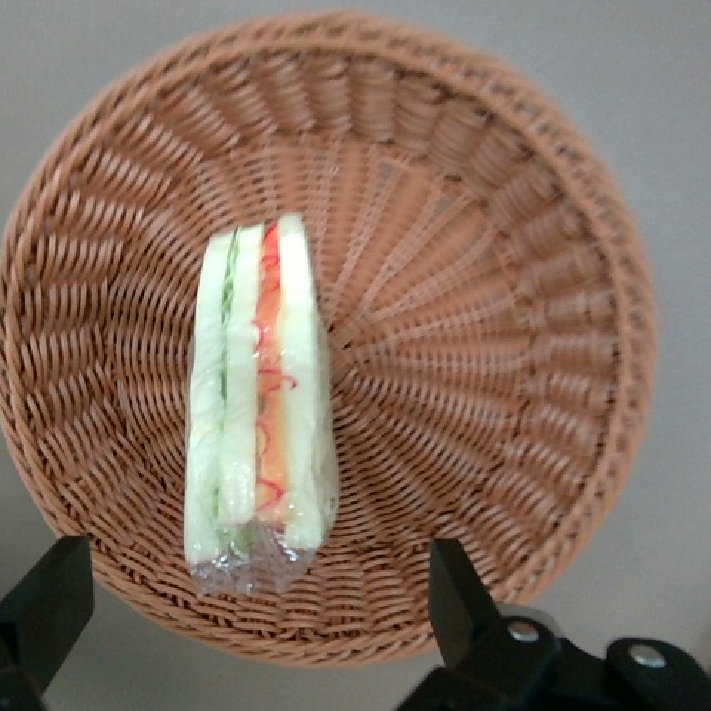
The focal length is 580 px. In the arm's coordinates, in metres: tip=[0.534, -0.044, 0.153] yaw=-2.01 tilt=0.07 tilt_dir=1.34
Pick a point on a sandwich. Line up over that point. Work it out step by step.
Sandwich: pixel (258, 422)
Spot straight below the gripper: (277, 501)
Offset right in the image ≈ -0.008 m
Offset up in the image ≈ 0.023 m
Image right, in the arm's axes = (cos(yaw), sin(yaw)) = (cos(-2.01), sin(-2.01)) = (-0.425, -0.905)
Image up, in the arm's axes = (-sin(yaw), cos(yaw)) = (0.905, -0.425)
Move = offset right * image right + offset up * image up = -0.008 * (-0.425, -0.905) + 0.023 * (0.905, -0.425) = (0.024, -0.003) m
Goal = tip + move = (0.534, -0.044) + (0.024, -0.003) = (0.558, -0.047) m
Distance to move = sqrt(0.024^2 + (-0.003)^2) = 0.024 m
Already lined up (within 0.02 m)? 0.024 >= 0.02, so no
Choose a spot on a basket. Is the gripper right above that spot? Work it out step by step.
Basket: pixel (496, 371)
Spot straight below the gripper: (277, 501)
Offset right in the image ≈ 0.099 m
Offset up in the image ≈ 0.024 m
Image right, in the arm's axes = (cos(yaw), sin(yaw)) = (cos(-2.01), sin(-2.01)) = (-0.425, -0.905)
Image up, in the arm's axes = (-sin(yaw), cos(yaw)) = (0.905, -0.425)
Move = offset right * image right + offset up * image up = 0.099 * (-0.425, -0.905) + 0.024 * (0.905, -0.425) = (-0.020, -0.100) m
Goal = tip + move = (0.534, -0.044) + (-0.020, -0.100) = (0.514, -0.144) m
Distance to move = sqrt((-0.020)^2 + (-0.100)^2) = 0.102 m
Lined up (within 0.02 m)? 0.102 >= 0.02, so no
